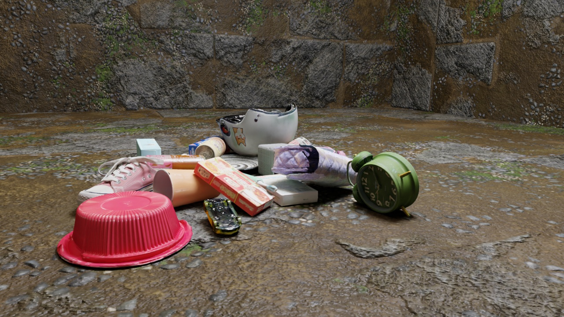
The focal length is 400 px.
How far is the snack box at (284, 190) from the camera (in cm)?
88.6
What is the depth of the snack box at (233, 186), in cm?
79.5
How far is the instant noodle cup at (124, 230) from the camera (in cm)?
62.2
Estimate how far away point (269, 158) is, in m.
0.981
